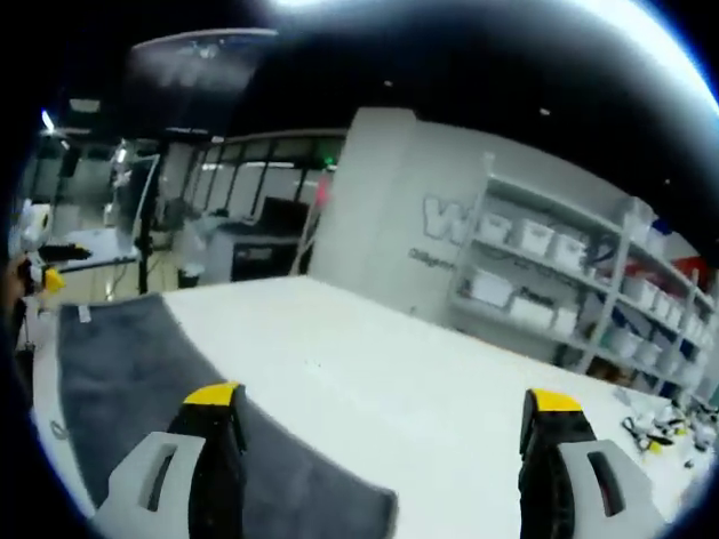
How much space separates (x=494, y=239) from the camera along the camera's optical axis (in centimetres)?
184.9

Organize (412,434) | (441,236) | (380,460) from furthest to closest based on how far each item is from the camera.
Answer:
(441,236) → (412,434) → (380,460)

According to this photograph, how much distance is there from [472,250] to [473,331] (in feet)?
2.81

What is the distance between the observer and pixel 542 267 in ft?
6.64

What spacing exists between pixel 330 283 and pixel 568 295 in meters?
2.74

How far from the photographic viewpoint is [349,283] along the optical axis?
2.76 meters

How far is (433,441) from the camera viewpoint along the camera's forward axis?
1.051ft

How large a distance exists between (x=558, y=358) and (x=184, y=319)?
10.103 feet

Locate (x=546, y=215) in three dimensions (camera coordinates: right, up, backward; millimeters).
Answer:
(1932, 597, -1936)

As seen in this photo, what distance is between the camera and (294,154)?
3.67 metres

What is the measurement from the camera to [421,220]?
254.3 centimetres

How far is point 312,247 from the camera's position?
288.4 centimetres

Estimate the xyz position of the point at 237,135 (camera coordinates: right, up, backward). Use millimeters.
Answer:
(-2570, 2794, -4023)

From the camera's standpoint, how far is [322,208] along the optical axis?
9.094 feet

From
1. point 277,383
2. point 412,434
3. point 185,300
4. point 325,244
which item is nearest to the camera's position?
point 412,434

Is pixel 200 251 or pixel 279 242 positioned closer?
pixel 200 251

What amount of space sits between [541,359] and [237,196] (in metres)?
5.48

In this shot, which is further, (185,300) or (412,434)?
(185,300)

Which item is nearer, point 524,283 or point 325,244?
point 524,283

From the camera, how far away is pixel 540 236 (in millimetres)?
1522

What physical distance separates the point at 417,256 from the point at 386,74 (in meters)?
2.08

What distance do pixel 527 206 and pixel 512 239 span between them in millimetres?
576

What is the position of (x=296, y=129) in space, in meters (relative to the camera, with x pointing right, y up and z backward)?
(-1.104, 2.396, -3.572)
